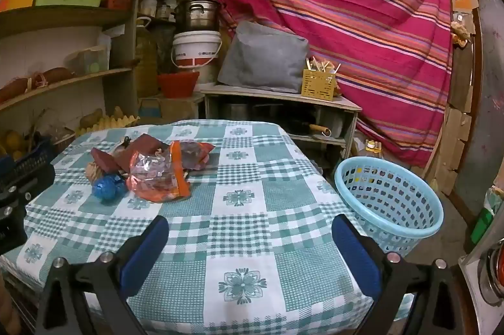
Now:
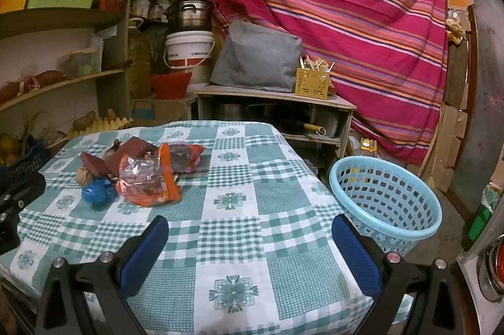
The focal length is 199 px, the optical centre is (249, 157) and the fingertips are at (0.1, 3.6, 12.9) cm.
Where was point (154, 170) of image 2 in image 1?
[165, 166]
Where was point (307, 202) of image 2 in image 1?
[313, 199]
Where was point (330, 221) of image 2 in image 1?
[333, 220]
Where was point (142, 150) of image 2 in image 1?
[153, 147]
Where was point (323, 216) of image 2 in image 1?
[328, 213]
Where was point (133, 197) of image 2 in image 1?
[143, 193]
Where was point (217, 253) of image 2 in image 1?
[226, 247]
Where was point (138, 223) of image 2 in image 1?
[148, 218]
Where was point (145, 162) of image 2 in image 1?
[156, 159]
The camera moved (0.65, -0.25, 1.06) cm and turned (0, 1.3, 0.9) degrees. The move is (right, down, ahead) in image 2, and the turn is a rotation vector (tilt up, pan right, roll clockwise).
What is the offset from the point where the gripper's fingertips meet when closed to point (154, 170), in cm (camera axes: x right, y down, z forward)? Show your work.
Match in image 1: (165, 166)
Lens distortion: small
Corrected for the turn = (165, 166) rotated by (0, -1.3, -0.9) degrees = (160, 167)
Disparity in x = 160 - 154 = 6 px, too small to triangulate
Estimated depth ~ 27.1 cm
Right of the camera ~ -14.1 cm
Down from the camera ~ 1.9 cm
Offset = (right, down, depth) - fingertips = (-14.1, 1.9, 27.1) - (0.1, 3.6, 12.9) = (-14.2, -1.7, 14.2) cm
If I closed now, would that point be between the fingertips? no
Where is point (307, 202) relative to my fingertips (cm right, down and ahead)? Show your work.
Match in image 1: (313, 199)
Lens distortion: small
Corrected for the turn = (313, 199) rotated by (0, -1.3, -0.9) degrees = (309, 198)
Disparity in y = 198 - 202 = -4 px, too small to triangulate
Estimated depth ~ 28.8 cm
Right of the camera ~ 8.9 cm
Down from the camera ~ 6.8 cm
Offset = (right, down, depth) - fingertips = (8.9, 6.8, 28.8) - (0.1, 3.6, 12.9) = (8.8, 3.2, 15.9) cm
If I closed now, would that point be between the fingertips? no
